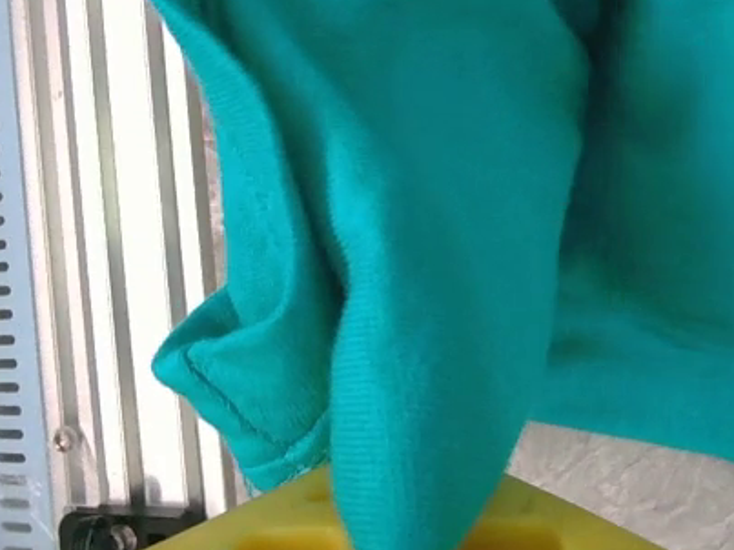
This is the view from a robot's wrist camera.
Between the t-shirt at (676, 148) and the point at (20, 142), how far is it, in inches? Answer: About 10.9 in
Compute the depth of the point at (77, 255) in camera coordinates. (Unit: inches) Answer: About 12.5 in
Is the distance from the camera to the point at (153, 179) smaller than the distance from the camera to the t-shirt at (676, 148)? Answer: No
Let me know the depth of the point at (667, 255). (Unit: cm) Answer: About 22.2 cm
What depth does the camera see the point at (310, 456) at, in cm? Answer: About 8.6 cm
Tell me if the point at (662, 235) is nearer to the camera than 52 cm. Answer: Yes
